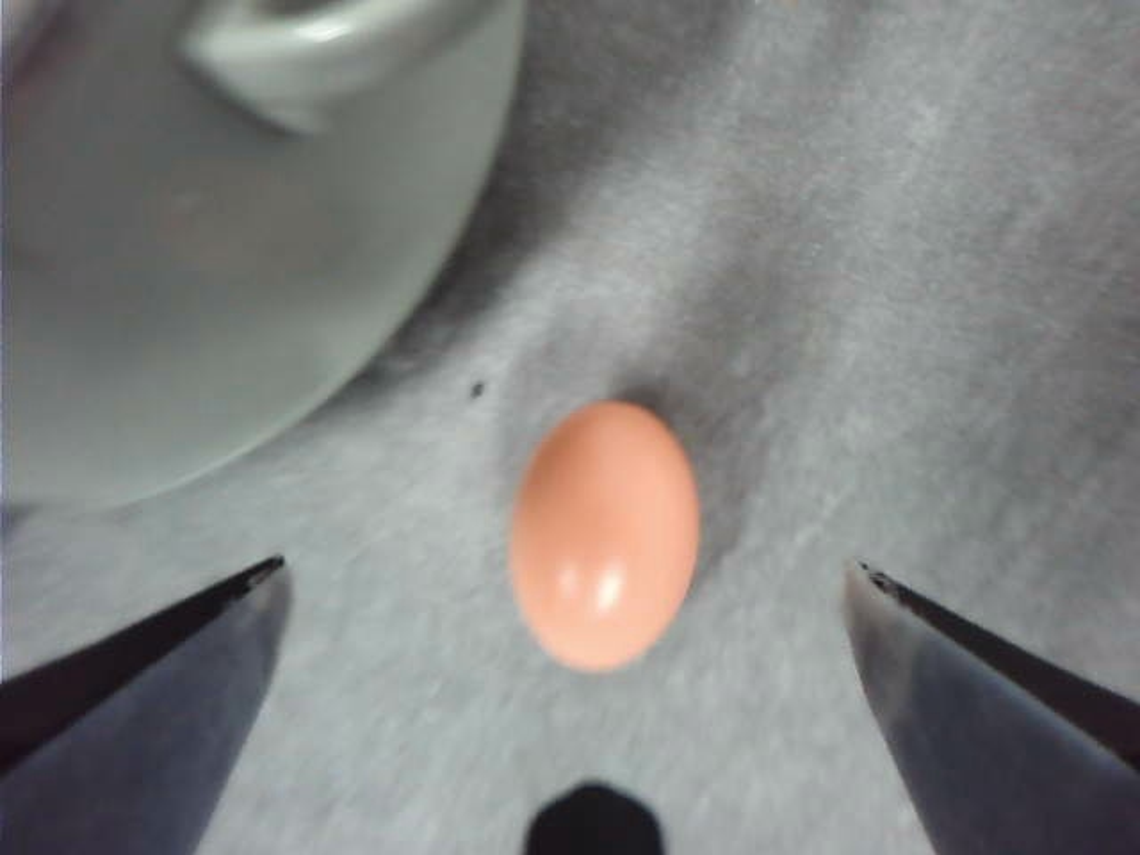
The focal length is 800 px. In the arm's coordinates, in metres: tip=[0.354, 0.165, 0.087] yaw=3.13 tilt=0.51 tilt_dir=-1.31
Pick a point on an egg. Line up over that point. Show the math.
Egg: at (604, 533)
Going straight down, the gripper lands at: (607, 567)
Offset right in the picture ~ 0.000 m
Offset up in the picture ~ 0.008 m
Picture right, in the arm's axes = (cos(yaw), sin(yaw)) = (cos(3.13), sin(3.13)) = (-1.000, 0.012)
Picture up, in the arm's axes = (-sin(yaw), cos(yaw)) = (-0.012, -1.000)
Move = offset right * picture right + offset up * picture up = 0.000 * (-1.000, 0.012) + 0.008 * (-0.012, -1.000) = (0.000, -0.008) m
New position = tip + move = (0.354, 0.165) + (0.000, -0.008) = (0.354, 0.157) m
Distance to move = sqrt(0.000**2 + (-0.008)**2) = 0.008 m
Lined up before moving (within 0.02 m)? 0.008 < 0.02, so yes
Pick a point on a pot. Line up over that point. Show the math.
Pot: at (214, 232)
Going straight down, the gripper lands at: (607, 567)
Offset right in the picture ~ -0.053 m
Offset up in the picture ~ 0.052 m
Picture right, in the arm's axes = (cos(yaw), sin(yaw)) = (cos(3.13), sin(3.13)) = (-1.000, 0.012)
Picture up, in the arm's axes = (-sin(yaw), cos(yaw)) = (-0.012, -1.000)
Move = offset right * picture right + offset up * picture up = -0.053 * (-1.000, 0.012) + 0.052 * (-0.012, -1.000) = (0.052, -0.053) m
New position = tip + move = (0.354, 0.165) + (0.052, -0.053) = (0.406, 0.112) m
Distance to move = sqrt(0.052**2 + (-0.053)**2) = 0.074 m
Lined up before moving (within 0.02 m)? 0.074 >= 0.02, so no
